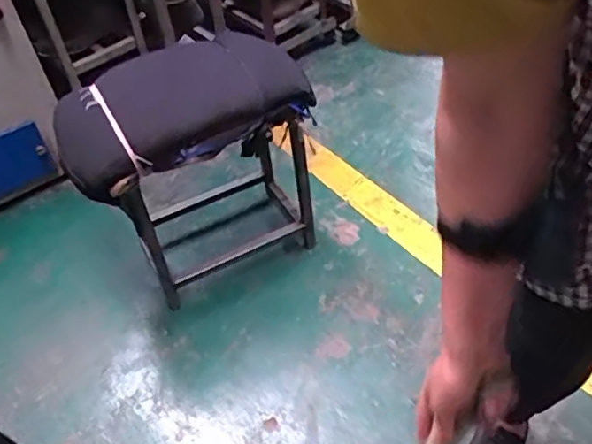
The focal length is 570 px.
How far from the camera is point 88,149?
1112 mm

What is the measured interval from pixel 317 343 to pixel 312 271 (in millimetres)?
208

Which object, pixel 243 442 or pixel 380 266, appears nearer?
pixel 243 442

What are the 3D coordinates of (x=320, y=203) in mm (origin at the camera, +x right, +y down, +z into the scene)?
(71, -52, 1634)

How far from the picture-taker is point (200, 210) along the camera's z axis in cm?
163.7

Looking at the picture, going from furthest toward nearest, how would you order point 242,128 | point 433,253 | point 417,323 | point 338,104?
1. point 338,104
2. point 433,253
3. point 417,323
4. point 242,128

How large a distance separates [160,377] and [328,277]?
473mm

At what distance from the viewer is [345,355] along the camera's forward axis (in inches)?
51.32

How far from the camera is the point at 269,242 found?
1.491m

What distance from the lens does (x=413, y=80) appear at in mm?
2028

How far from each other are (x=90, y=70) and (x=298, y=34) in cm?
74.3

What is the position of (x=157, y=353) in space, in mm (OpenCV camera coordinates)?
(-329, 314, 1371)

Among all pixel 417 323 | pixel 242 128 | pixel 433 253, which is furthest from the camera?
pixel 433 253

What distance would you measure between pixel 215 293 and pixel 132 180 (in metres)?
0.453

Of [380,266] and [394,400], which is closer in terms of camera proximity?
[394,400]

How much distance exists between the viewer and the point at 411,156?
69.78 inches

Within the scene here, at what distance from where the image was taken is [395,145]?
1.809 m

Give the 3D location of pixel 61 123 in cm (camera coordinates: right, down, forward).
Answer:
(-47.6, -20.0, 116.7)

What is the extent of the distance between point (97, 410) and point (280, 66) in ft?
4.105

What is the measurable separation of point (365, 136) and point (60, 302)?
103.4 centimetres

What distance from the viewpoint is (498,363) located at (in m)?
0.534

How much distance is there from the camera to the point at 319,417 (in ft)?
3.952

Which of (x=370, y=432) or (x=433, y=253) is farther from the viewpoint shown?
(x=433, y=253)
